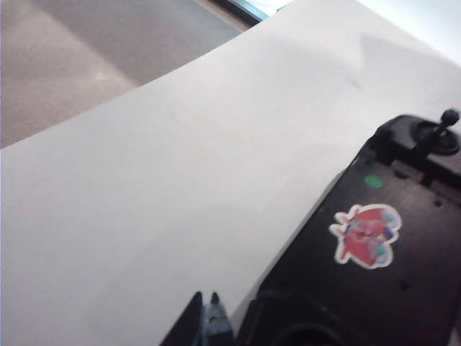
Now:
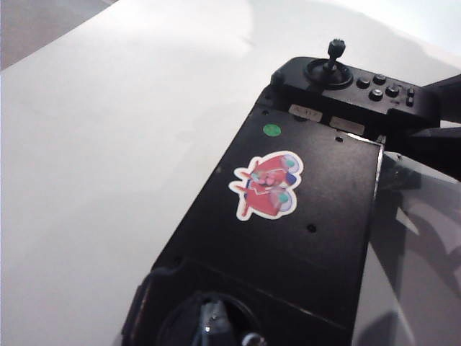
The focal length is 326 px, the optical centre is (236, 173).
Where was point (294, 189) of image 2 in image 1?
[390, 244]
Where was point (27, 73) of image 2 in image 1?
[169, 84]
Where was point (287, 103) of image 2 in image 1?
[390, 157]
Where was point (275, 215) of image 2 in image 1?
[371, 266]
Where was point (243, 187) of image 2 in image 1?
[343, 232]
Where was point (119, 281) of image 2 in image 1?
[224, 282]
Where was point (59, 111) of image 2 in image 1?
[191, 123]
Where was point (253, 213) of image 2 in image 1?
[350, 258]
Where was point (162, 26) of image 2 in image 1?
[280, 58]
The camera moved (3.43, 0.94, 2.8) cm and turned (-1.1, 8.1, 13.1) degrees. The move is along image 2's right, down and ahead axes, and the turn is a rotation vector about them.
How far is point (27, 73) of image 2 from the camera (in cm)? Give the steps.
Same point in image 1: (169, 84)
Lens distortion: small
Corrected for the turn = (169, 84) rotated by (1.1, -8.1, -13.1) degrees = (99, 97)
Disparity in x = 99 − 27 = 72 px
Pixels from centre = 99 − 236 = -137 px
Depth = (focal length × move right − pixels from centre × move ahead) / disparity = (326 × 3.43 − (-137) × 2.8) / 72 = (1118.18 − (-383.6)) / 72 = 1501.78 / 72 = 20.9 cm
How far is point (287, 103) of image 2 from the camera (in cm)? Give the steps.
Same point in image 1: (390, 157)
Lens distortion: small
Corrected for the turn = (390, 157) rotated by (1.1, -8.1, -13.1) degrees = (330, 124)
Disparity in x = 330 − 287 = 43 px
Pixels from centre = 330 − 236 = 94 px
Depth = (focal length × move right − pixels from centre × move ahead) / disparity = (326 × 3.43 − 94 × 2.8) / 43 = (1118.18 − 263.2) / 43 = 854.98 / 43 = 19.9 cm
